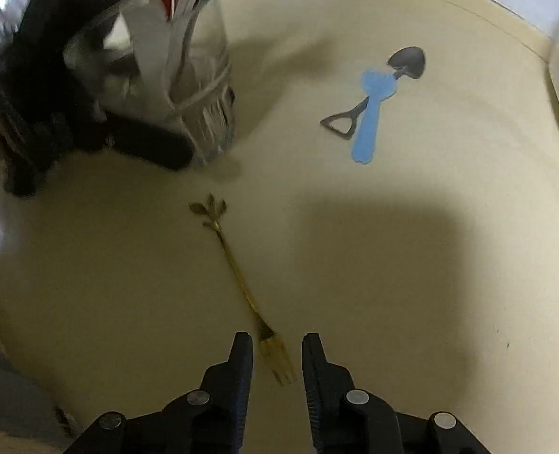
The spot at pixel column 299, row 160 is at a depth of 0.18 metres.
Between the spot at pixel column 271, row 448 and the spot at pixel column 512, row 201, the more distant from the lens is the spot at pixel column 512, row 201.
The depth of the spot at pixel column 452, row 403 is 0.12 metres.
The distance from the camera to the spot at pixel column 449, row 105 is 0.20 metres.
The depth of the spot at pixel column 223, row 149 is 0.19 metres.
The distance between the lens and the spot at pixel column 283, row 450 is 0.12 metres.
